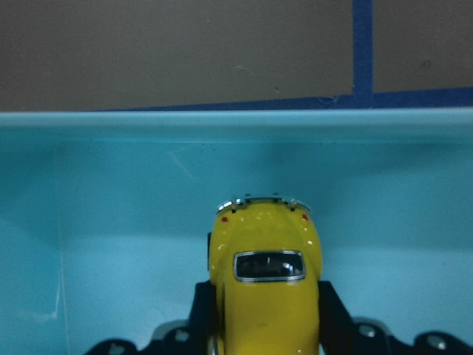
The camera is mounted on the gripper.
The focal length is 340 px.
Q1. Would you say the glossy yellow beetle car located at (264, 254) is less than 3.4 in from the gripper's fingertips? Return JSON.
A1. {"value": true}

